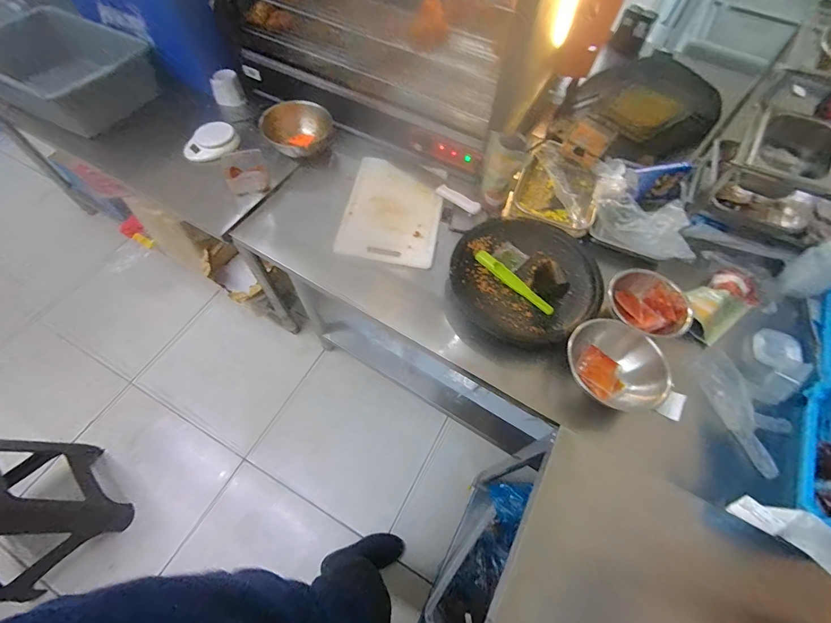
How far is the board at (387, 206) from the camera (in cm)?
99.4
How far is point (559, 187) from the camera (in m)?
0.987
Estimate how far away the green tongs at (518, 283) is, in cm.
86.0
